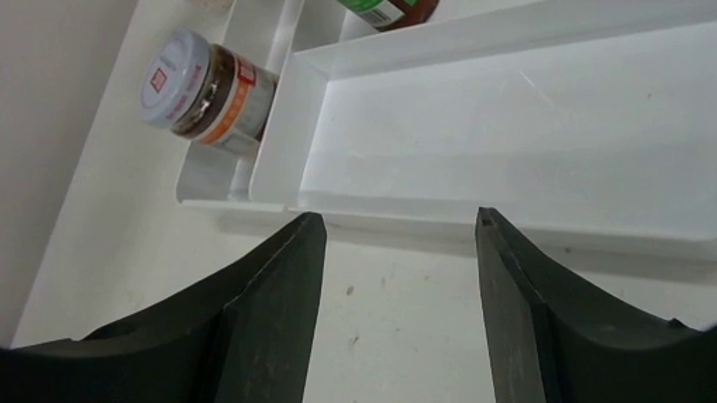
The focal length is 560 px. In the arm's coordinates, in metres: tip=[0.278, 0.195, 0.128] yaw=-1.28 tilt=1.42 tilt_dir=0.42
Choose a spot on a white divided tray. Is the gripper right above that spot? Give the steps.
White divided tray: pixel (586, 89)
Spot straight below the gripper: (580, 296)
Offset right in the image ≈ 0.020 m
Offset up in the image ≈ 0.089 m
Image right, in the arm's axes = (cos(yaw), sin(yaw)) = (cos(-1.28), sin(-1.28)) = (0.287, -0.958)
Image up, in the arm's axes = (-sin(yaw), cos(yaw)) = (0.958, 0.287)
Move = offset right * image right + offset up * image up = 0.020 * (0.287, -0.958) + 0.089 * (0.958, 0.287) = (0.091, 0.006) m
New position = tip + move = (0.278, 0.195) + (0.091, 0.006) = (0.369, 0.201) m
Length of the move = sqrt(0.091^2 + 0.006^2) = 0.091 m
Lined up (within 0.02 m)? 0.091 >= 0.02, so no
